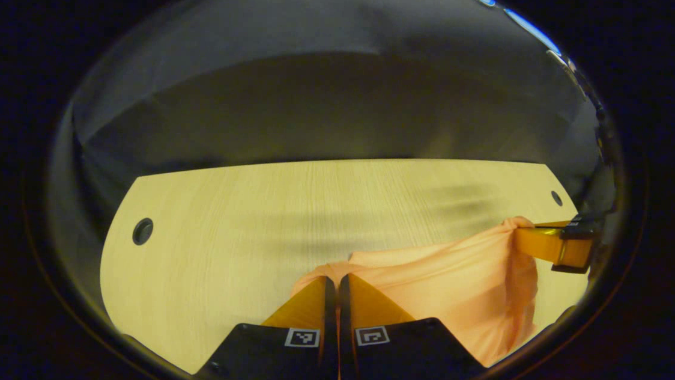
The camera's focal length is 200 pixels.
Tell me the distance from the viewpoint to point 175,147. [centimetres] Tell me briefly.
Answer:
It's roughly 24 cm from the lens.
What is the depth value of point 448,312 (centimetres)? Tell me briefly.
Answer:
It's roughly 14 cm from the lens.
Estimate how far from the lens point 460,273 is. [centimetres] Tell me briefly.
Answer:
Depth: 17 cm.
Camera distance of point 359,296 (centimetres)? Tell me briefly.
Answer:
10 cm, roughly.
